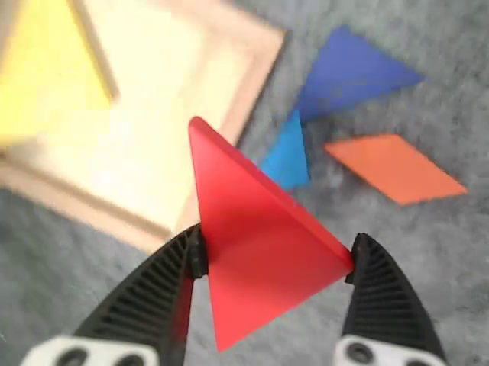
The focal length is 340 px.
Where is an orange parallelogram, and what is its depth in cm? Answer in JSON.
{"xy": [396, 168], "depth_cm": 16.7}
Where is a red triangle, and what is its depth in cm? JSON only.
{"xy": [260, 267], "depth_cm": 11.6}
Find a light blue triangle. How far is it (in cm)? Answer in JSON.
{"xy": [289, 156], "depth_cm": 16.5}
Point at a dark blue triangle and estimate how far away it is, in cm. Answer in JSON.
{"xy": [351, 72], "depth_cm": 15.9}
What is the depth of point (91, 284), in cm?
19.3
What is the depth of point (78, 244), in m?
0.188
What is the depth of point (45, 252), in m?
0.189
